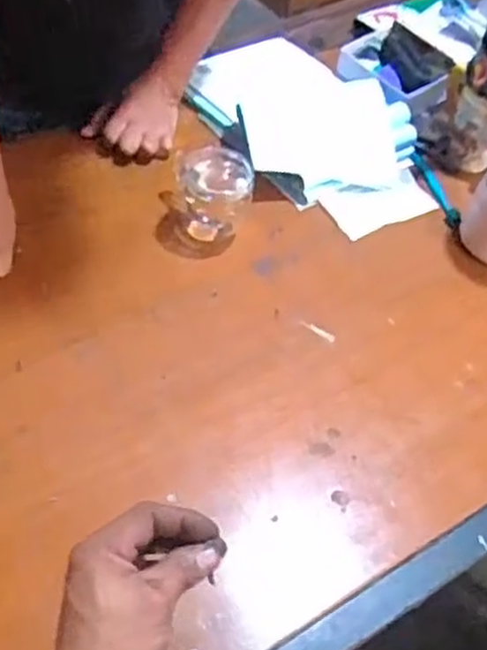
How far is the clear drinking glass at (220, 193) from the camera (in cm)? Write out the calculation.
Opposite edges: (215, 145), (215, 241)
Actual size ≈ 11.7 cm
Size in the image = 241 − 145 = 96 px
Focal length ≈ 700 px
Depth = focal length × actual size ÷ size in the image = 700 × 11.7 ÷ 96 = 85.3 cm
